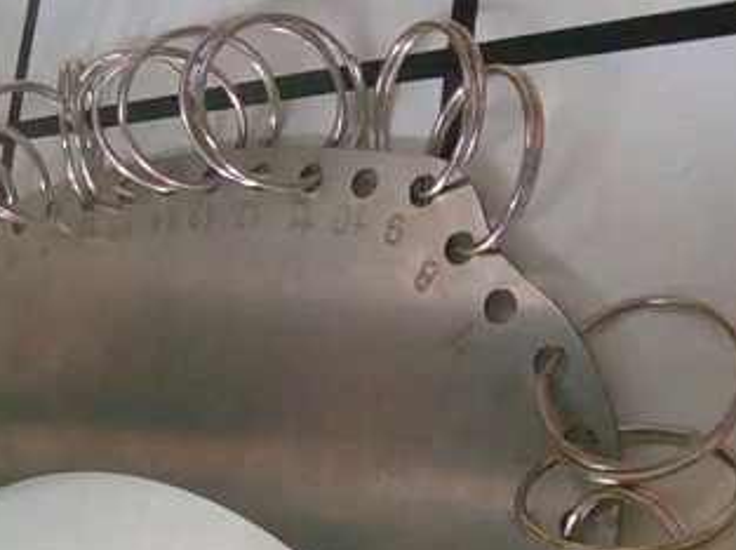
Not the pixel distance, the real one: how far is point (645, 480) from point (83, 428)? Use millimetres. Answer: about 94 millimeters
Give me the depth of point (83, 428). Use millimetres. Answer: about 152 millimeters
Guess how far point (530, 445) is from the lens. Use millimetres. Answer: about 106 millimeters
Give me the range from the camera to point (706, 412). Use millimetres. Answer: about 97 millimeters
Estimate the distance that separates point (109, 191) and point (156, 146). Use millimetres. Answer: about 11 millimeters
